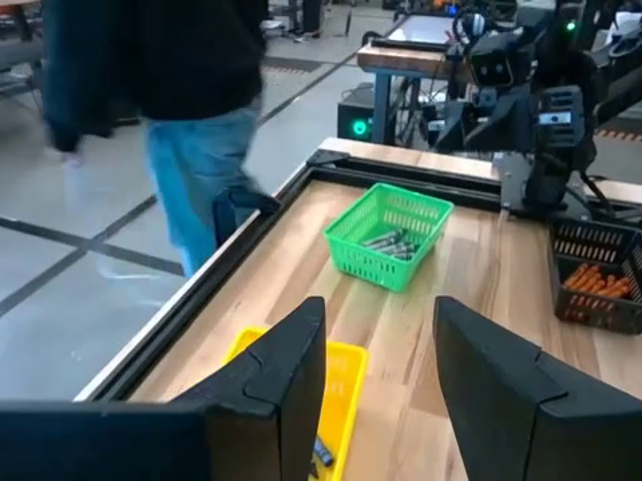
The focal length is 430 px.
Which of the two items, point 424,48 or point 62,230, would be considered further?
point 62,230

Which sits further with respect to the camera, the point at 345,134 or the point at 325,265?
the point at 345,134

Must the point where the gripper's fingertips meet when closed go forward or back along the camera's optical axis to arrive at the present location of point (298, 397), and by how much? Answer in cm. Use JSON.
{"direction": "back", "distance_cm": 4.2}

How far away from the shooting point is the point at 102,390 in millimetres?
379

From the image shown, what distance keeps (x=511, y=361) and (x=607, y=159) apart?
10.964ft

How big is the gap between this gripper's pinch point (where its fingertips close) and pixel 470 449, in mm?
37

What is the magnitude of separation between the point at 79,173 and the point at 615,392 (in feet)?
9.94

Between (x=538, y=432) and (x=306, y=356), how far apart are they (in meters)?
0.04

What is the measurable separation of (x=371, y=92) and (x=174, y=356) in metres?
2.12

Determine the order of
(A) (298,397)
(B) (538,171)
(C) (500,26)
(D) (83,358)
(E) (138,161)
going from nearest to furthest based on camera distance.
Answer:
1. (A) (298,397)
2. (C) (500,26)
3. (B) (538,171)
4. (D) (83,358)
5. (E) (138,161)

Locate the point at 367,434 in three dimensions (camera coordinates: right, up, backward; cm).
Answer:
(3.9, -16.3, -35.8)

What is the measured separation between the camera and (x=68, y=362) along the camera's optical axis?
149.3 cm

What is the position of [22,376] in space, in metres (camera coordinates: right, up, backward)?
(-0.974, -0.444, -1.454)

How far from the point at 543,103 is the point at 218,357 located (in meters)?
0.41

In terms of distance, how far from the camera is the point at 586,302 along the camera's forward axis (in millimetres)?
430

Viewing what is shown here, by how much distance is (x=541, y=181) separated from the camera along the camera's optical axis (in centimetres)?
60.1

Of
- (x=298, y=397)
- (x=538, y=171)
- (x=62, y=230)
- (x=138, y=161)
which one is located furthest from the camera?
(x=138, y=161)

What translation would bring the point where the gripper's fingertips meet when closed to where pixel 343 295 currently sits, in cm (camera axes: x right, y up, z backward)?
(1.0, -4.4, -38.9)

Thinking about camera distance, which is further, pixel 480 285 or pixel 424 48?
pixel 424 48

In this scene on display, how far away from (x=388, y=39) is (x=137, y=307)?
1.43 meters

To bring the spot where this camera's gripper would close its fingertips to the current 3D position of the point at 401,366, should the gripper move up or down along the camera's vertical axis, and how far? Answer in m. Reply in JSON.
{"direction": "down", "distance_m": 0.103}

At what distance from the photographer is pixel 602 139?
3.06 meters

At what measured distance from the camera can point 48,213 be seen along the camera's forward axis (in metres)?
2.29

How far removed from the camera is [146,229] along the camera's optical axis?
7.096 ft

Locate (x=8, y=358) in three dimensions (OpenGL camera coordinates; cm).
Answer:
(-105.6, -40.2, -151.3)

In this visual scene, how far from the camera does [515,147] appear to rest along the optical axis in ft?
1.44

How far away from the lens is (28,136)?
3.09m
